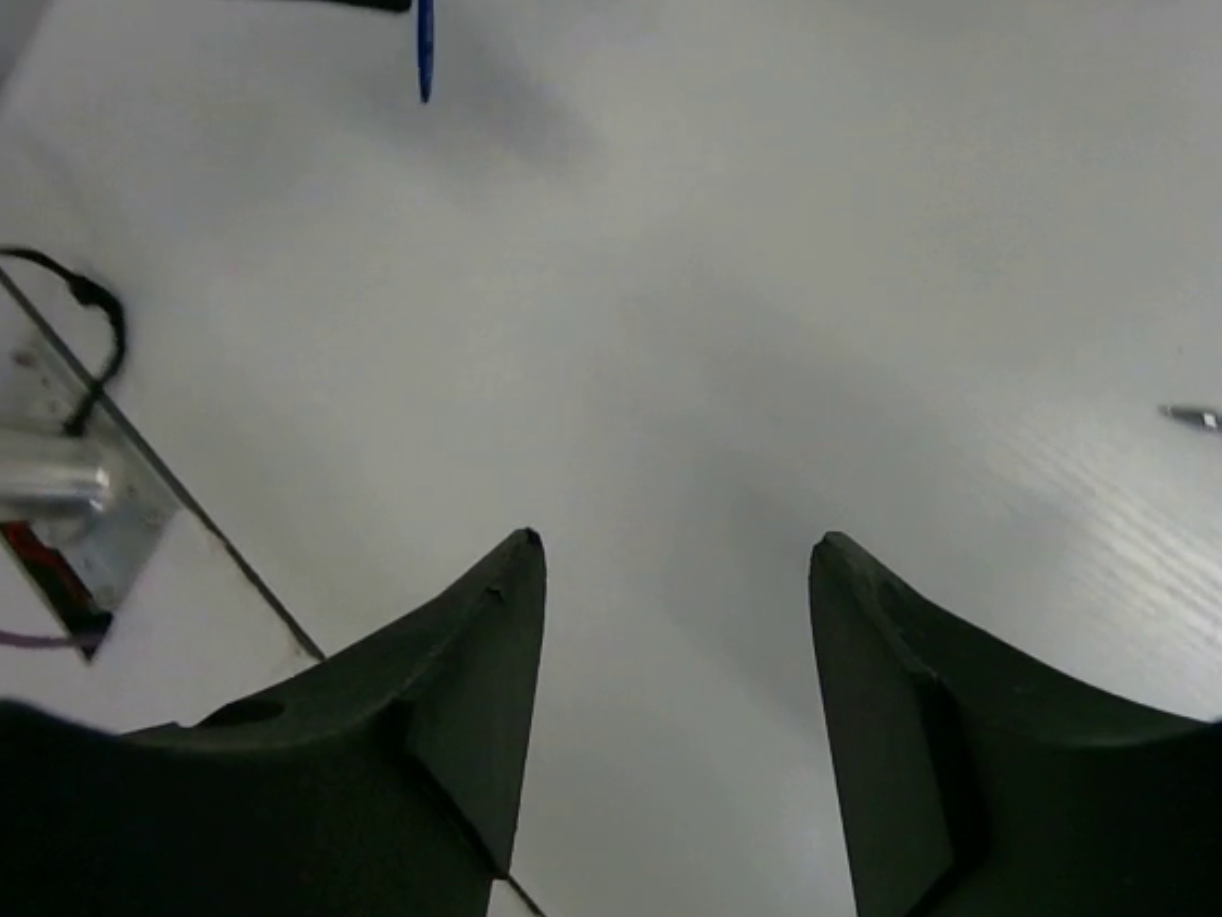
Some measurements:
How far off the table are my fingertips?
The tips are 23.4 centimeters up.
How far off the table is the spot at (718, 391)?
It's 0.0 centimeters up.
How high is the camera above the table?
It's 37.2 centimeters up.
